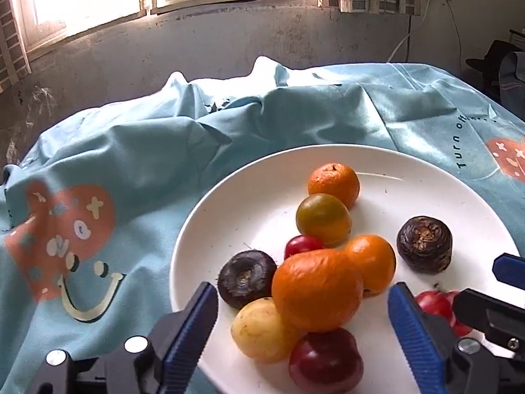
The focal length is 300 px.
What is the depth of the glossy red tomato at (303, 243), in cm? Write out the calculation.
Actual size ≈ 2.4 cm
Opposite edges: (285, 249), (318, 239)
Apparent size = sqrt((318 - 285)^2 + (249 - 239)^2) = 34 px
Distance from the camera = focal length * actual size / apparent size = 300 * 2.4 / 34 = 21.2 cm
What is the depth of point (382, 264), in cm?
18.6
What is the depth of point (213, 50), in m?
0.85
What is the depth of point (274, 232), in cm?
24.5
